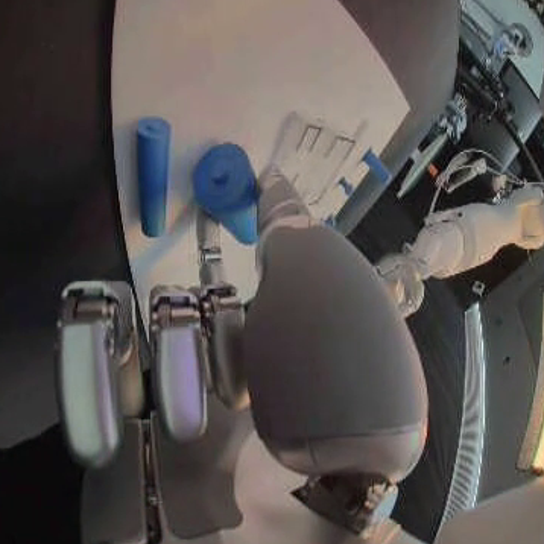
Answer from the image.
Prompt: Farther one, the surface at x=198, y=183 or the surface at x=170, y=94? Reply in plain English.
Response: It would be the surface at x=198, y=183.

Prompt: Kindly provide the distance between the surface at x=175, y=204 and the surface at x=148, y=245. Reply in plain English.
Response: approx 3.1 centimeters

Prompt: What distance separates the surface at x=414, y=257 from the camera? Reply in plain English.
Response: The surface at x=414, y=257 sits about 38.1 centimeters away.

